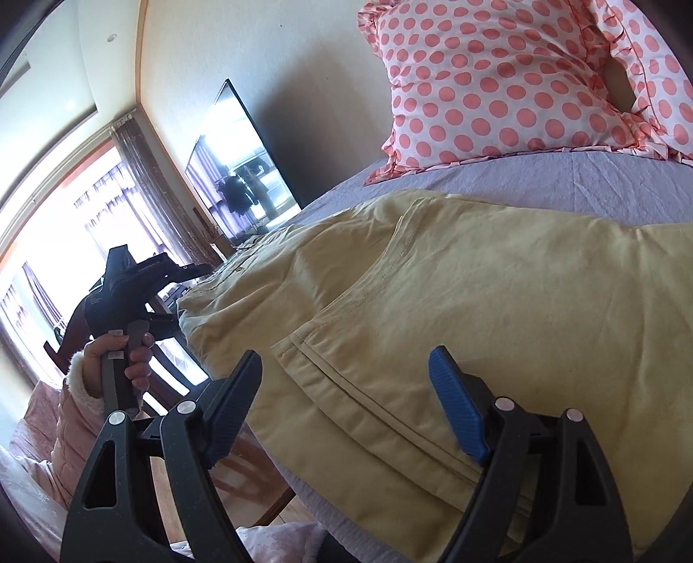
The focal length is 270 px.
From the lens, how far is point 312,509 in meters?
0.087

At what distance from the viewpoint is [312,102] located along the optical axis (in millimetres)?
704

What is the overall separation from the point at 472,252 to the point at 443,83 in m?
0.324

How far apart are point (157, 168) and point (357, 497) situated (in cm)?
355.9

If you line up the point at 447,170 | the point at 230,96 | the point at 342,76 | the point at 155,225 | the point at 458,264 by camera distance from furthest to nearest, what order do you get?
the point at 155,225, the point at 230,96, the point at 342,76, the point at 447,170, the point at 458,264

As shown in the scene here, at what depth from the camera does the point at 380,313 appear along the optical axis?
0.166m

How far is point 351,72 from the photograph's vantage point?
1.796 feet

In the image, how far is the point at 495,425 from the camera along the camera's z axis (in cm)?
6.3

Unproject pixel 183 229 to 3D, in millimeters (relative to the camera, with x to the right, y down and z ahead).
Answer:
(-1897, -607, 2668)

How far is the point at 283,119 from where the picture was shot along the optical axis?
841 mm

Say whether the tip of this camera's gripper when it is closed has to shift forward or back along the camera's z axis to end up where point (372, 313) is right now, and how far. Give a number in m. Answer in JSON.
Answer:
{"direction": "forward", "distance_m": 0.041}

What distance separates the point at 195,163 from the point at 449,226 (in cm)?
153.2

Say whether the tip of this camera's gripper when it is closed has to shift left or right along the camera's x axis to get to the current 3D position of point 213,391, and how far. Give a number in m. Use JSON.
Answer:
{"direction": "left", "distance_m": 0.048}

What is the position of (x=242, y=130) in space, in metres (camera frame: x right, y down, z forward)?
(-0.350, -0.512, 0.752)

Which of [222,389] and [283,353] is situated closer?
[222,389]

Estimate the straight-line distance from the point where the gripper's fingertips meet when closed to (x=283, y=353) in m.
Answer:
0.062

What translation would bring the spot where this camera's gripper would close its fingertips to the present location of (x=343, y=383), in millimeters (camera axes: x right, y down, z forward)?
(-2, 16, 4)

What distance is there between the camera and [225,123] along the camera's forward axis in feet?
2.560

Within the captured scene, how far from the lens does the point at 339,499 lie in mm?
83

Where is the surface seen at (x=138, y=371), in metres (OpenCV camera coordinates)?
(-0.207, 0.089, 0.195)

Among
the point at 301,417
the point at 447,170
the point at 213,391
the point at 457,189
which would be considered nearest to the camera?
the point at 213,391

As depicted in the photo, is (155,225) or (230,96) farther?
(155,225)

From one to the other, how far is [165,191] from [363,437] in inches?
133.82

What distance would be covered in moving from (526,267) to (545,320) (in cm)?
4.3

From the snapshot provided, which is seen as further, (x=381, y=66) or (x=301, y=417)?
(x=381, y=66)

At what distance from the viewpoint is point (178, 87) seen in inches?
46.06
